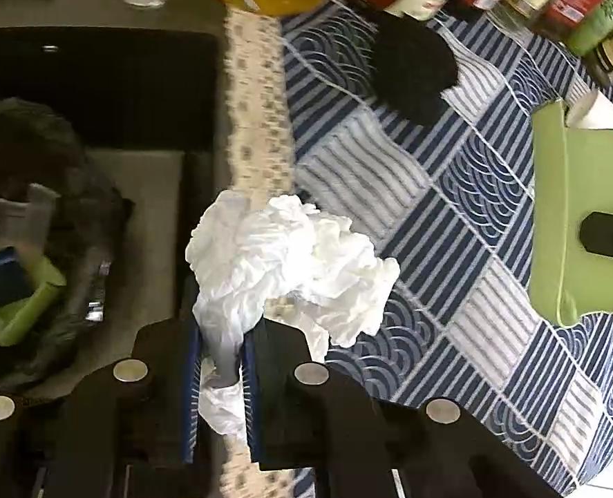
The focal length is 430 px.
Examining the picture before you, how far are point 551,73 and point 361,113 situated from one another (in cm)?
27.4

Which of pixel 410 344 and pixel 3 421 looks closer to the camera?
pixel 3 421

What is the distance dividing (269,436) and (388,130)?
25.6 cm

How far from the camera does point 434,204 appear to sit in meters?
0.292

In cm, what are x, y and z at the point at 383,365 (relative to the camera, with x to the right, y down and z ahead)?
(4.9, 7.3, 25.8)

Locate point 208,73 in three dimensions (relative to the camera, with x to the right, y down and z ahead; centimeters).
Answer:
(-7.2, -13.3, 29.8)

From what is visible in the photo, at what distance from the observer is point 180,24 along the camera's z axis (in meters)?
0.256

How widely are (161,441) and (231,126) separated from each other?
21.5 cm

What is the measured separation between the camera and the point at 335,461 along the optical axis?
63mm

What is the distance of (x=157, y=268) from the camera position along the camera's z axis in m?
0.398

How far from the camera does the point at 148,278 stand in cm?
39.3

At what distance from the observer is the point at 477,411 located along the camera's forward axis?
275mm

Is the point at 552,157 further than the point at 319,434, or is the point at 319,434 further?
the point at 552,157

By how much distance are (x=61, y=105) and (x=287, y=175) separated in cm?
22.2

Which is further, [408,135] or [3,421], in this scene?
[408,135]

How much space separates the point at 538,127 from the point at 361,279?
0.089 meters

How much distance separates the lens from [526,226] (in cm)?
32.1

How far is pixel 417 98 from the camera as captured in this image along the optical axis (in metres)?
0.267

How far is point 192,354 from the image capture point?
89 mm

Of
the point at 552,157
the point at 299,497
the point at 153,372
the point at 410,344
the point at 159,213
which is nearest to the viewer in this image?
the point at 153,372

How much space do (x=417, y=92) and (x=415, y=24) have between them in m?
0.059

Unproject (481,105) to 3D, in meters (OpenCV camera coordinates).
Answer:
(0.155, -0.115, 0.331)

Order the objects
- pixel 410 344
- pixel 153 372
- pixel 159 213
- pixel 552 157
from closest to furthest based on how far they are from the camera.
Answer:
pixel 153 372 → pixel 552 157 → pixel 410 344 → pixel 159 213
